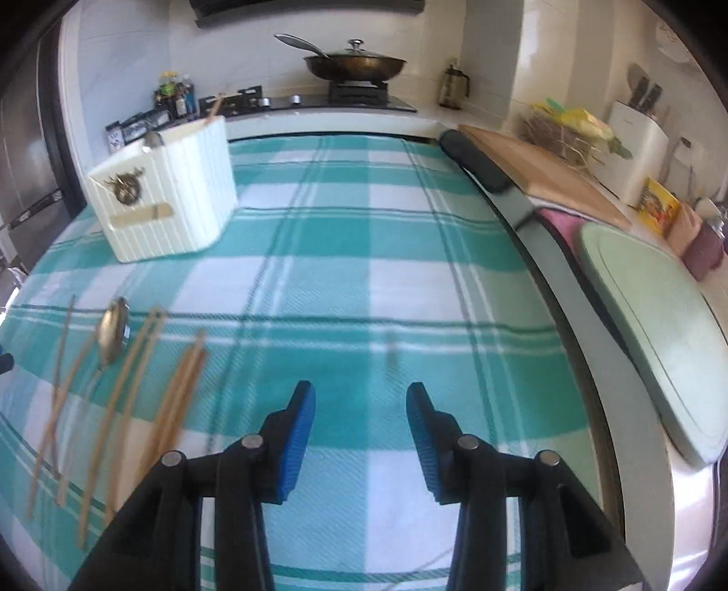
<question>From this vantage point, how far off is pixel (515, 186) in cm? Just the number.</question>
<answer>27.2</answer>
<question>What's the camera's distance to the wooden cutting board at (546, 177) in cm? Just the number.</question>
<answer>26.9</answer>
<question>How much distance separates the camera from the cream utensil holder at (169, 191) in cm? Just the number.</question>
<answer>20.0</answer>
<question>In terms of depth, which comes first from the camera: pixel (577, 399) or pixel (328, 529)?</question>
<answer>pixel (328, 529)</answer>
